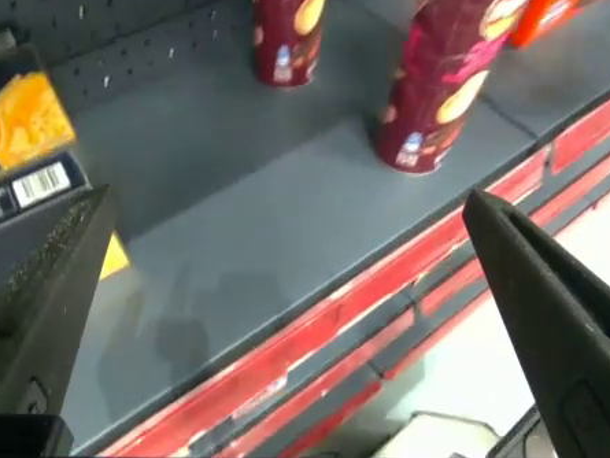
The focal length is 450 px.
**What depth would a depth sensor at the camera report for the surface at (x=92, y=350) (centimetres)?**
Around 30.6 centimetres

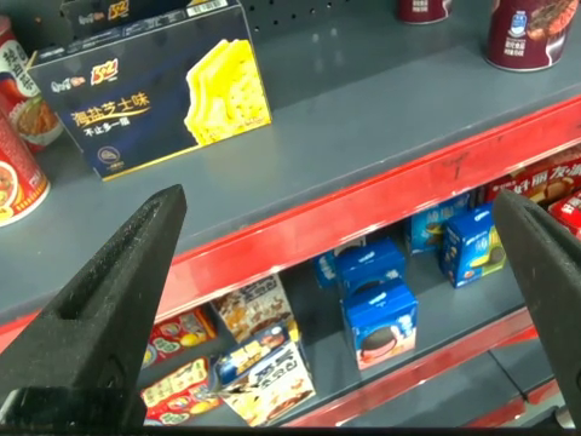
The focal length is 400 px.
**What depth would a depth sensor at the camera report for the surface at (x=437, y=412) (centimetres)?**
Around 89.8 centimetres

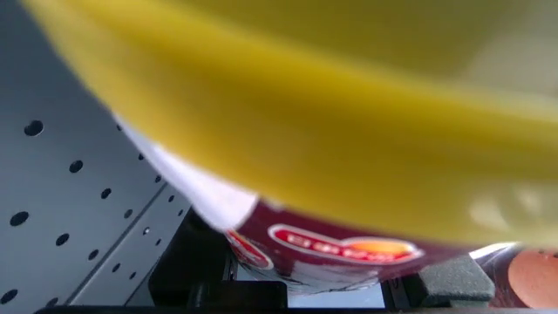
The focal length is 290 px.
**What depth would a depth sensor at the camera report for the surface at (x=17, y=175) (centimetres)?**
Around 9.9 centimetres

